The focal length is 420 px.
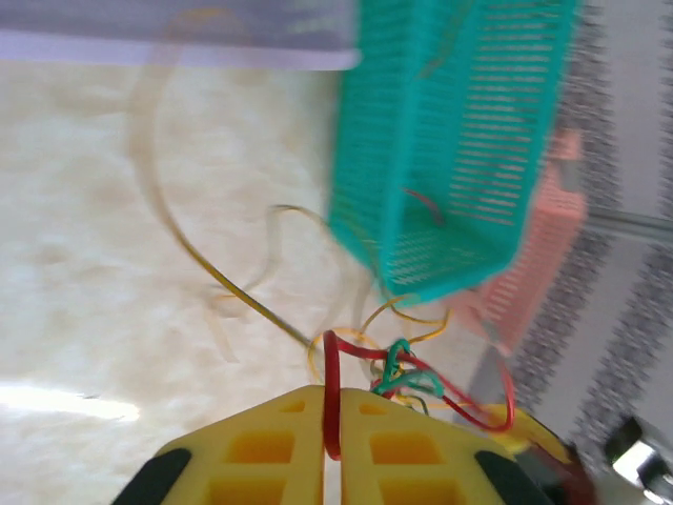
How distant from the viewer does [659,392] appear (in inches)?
27.00

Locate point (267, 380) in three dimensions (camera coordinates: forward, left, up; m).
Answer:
(0.416, 0.062, -0.125)

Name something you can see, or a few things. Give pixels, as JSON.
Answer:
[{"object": "red cable", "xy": [331, 368]}]

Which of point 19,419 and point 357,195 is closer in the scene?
point 19,419

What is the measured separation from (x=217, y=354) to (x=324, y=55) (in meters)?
0.26

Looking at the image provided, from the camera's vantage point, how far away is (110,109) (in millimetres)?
255

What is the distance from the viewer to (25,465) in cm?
28.0

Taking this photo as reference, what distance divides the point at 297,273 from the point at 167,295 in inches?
4.97

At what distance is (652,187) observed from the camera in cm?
69.3

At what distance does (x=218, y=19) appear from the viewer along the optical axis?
281mm

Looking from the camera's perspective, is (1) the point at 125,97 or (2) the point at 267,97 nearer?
(1) the point at 125,97

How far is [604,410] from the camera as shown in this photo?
71.8 centimetres

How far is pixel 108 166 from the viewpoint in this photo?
26.4cm

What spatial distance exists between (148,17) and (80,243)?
0.15 m

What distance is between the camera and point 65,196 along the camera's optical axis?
0.828 ft

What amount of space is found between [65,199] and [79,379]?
0.13 m

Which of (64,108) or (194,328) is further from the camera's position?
(194,328)

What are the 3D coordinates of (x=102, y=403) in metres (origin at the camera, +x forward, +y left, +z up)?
(0.305, 0.169, -0.110)
